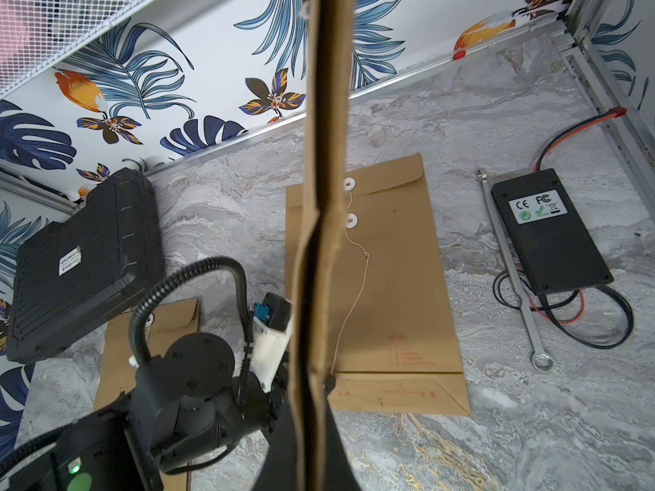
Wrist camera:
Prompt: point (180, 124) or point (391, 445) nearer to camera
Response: point (391, 445)

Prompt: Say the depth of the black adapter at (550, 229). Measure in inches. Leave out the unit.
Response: 13.7

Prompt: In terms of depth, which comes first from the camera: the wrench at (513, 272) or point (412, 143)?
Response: wrench at (513, 272)

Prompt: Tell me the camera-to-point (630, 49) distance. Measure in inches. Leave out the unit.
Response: 16.4

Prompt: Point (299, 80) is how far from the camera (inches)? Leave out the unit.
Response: 20.7

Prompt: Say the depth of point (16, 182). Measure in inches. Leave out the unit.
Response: 25.0

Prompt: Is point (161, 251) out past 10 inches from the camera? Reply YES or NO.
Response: YES

